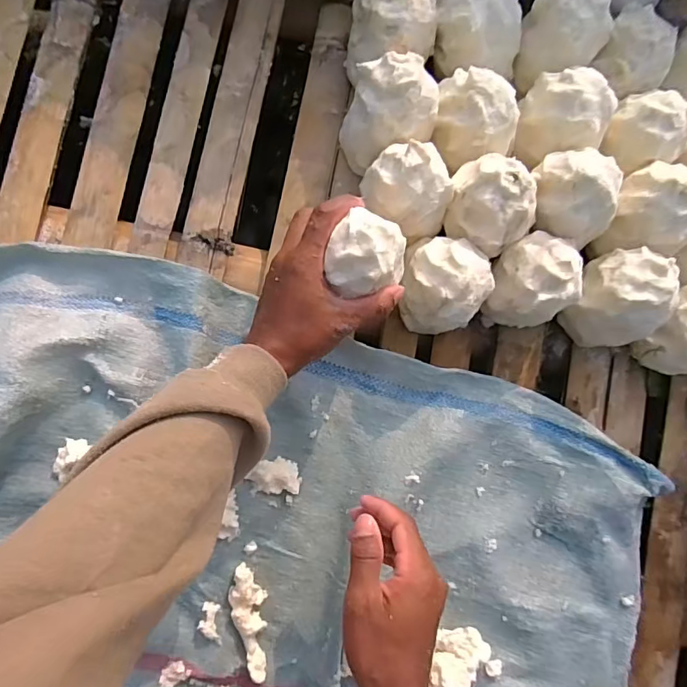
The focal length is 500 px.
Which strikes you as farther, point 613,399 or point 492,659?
point 613,399

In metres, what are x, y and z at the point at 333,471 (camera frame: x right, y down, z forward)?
(-0.012, 0.133, 0.514)

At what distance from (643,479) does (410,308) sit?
0.290 m

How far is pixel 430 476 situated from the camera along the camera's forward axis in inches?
20.40

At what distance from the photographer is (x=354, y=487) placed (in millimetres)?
510

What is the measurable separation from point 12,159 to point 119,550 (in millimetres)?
447

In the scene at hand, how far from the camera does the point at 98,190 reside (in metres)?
0.511

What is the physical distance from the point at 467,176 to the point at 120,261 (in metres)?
0.344

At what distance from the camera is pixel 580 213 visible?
18.71 inches

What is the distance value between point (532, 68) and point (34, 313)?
55.5cm

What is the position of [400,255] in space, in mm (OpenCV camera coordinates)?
(44, -70, 403)

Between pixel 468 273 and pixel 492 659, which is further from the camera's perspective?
pixel 492 659

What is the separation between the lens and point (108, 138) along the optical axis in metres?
0.518

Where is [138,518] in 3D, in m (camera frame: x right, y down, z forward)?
(-0.118, 0.100, 0.278)

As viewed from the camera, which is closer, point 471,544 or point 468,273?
point 468,273

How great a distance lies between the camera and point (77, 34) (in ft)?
1.710

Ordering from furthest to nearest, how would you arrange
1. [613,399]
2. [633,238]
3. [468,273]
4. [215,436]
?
[613,399], [633,238], [468,273], [215,436]

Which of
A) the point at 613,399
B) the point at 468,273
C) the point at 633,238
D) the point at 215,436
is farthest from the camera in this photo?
the point at 613,399

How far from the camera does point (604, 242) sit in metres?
0.529

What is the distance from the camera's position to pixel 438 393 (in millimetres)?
529

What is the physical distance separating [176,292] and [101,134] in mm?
194

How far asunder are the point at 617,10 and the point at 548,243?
0.264m

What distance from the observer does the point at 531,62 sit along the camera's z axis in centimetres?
52.5
